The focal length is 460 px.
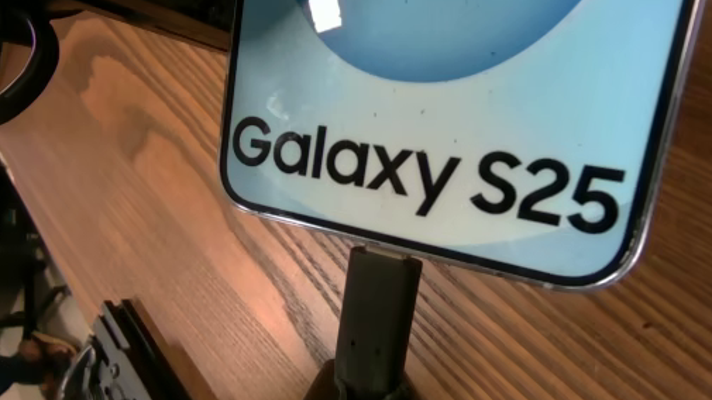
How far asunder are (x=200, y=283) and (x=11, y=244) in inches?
75.59

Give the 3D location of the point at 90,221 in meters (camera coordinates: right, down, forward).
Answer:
(-0.228, 0.019, 0.397)

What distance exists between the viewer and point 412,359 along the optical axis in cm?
21.1

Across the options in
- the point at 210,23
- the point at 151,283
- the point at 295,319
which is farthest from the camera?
the point at 151,283

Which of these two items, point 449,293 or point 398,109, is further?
point 449,293

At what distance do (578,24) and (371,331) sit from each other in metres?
0.056

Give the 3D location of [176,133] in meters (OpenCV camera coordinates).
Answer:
(-0.130, -0.049, 0.337)

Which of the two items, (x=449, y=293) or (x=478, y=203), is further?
(x=449, y=293)

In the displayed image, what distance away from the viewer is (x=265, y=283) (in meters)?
0.270

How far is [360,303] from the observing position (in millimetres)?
80

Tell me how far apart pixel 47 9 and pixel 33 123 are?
46.0cm

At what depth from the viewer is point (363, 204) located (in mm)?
74

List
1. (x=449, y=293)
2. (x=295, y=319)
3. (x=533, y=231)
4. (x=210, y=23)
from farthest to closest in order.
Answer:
(x=295, y=319) > (x=449, y=293) > (x=210, y=23) > (x=533, y=231)

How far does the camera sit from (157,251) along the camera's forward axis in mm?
336

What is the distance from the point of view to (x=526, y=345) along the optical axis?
0.182 metres

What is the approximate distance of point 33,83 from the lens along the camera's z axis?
0.112 metres

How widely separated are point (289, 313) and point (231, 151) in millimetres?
188

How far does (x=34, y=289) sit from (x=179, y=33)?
2268mm

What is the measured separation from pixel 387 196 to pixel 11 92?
99mm

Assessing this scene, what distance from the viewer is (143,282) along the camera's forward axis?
343mm

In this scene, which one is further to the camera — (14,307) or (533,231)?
(14,307)

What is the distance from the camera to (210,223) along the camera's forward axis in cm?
30.5

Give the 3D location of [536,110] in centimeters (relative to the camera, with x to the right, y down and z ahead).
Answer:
(2.4, -1.2, 6.1)
